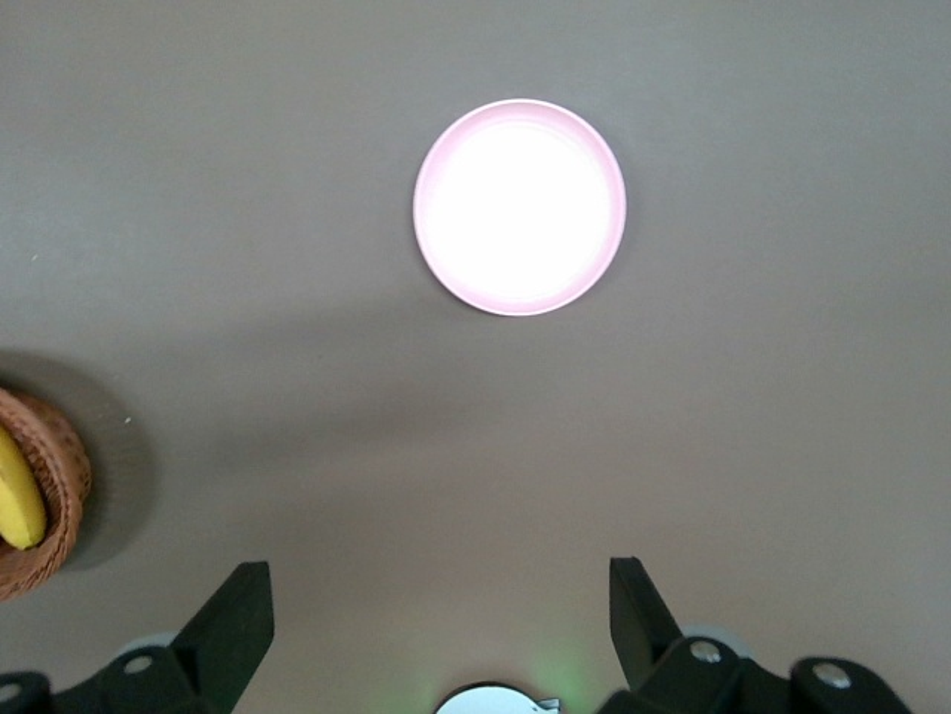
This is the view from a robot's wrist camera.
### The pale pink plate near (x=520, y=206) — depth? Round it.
Roughly 22 in

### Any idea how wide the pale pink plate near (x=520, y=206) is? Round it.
Roughly 8 in

